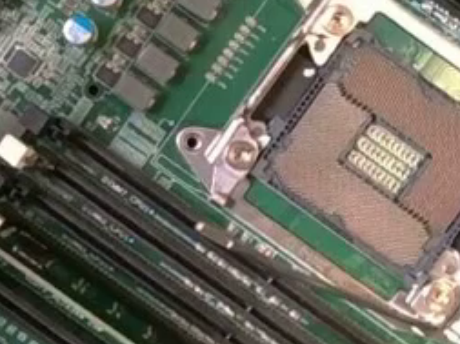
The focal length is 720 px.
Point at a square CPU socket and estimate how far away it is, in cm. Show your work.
Pixel: (393, 162)
Opposite edges: (326, 221), (423, 78)
Size in the image = √((423 - 326)² + (221 - 78)²) = 173 px
Real size ≈ 4.9 cm
Depth = focal length · real size / size in the image = 720 · 4.9 / 173 = 20.4 cm
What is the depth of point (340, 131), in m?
0.20
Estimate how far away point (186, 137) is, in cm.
20.9
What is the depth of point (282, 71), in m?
0.21
